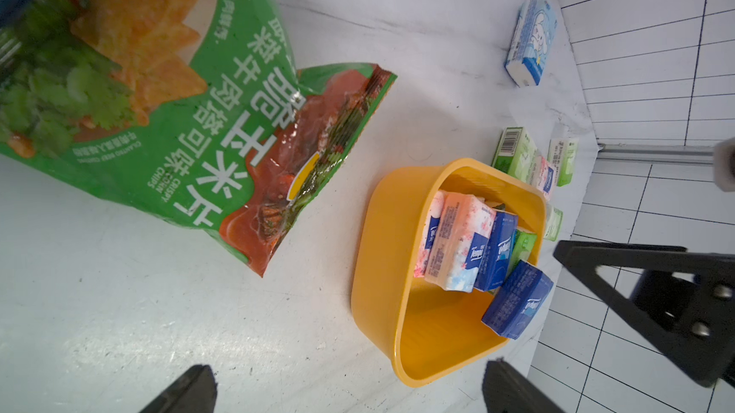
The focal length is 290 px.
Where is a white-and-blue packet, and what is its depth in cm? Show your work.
Location: (530, 42)
Edges: (512, 35), (551, 46)
Span in pixels = √((551 - 512)² + (46 - 35)²) = 41 px
Actual span ≈ 4.7 cm
Distance = focal length × actual span / span in pixels = 290 × 4.7 / 41 = 33.2 cm
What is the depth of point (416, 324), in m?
0.294
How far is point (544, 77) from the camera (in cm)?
41.4
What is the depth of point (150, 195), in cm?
11.7
